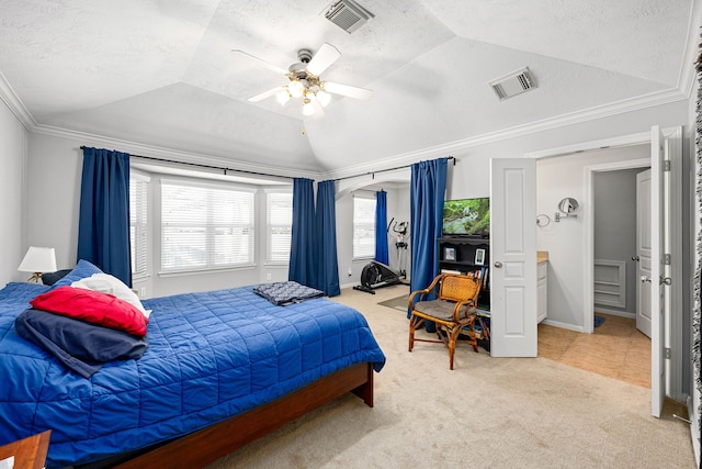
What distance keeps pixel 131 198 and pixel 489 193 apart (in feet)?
15.5

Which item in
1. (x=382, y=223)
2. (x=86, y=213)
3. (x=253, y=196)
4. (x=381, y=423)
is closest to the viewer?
(x=381, y=423)

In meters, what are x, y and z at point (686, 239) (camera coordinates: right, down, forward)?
(2.59, 0.04, 2.27)

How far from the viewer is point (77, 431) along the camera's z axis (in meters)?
1.18

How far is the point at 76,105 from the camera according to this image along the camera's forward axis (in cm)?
307

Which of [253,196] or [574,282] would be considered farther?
[253,196]

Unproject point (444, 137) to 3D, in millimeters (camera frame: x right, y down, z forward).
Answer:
(1229, -1264, 3846)

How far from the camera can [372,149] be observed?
459cm

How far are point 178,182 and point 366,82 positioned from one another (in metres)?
3.32

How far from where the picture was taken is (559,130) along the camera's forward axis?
122 inches

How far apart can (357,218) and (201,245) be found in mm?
3328

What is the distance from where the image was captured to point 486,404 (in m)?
2.24

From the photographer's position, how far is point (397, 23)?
93.0 inches

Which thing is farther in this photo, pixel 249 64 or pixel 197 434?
pixel 249 64

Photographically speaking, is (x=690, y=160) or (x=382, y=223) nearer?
(x=690, y=160)

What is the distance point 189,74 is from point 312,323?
9.52 feet

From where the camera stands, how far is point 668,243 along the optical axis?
81.2 inches

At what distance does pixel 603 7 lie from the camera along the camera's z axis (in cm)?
181

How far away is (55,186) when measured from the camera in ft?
10.9

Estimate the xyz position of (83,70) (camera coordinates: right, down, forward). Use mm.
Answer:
(-2226, -1362, 2447)

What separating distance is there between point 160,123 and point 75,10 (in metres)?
2.02

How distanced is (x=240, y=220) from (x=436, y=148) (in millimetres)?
3559

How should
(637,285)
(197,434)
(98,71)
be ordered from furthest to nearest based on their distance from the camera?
(637,285)
(98,71)
(197,434)
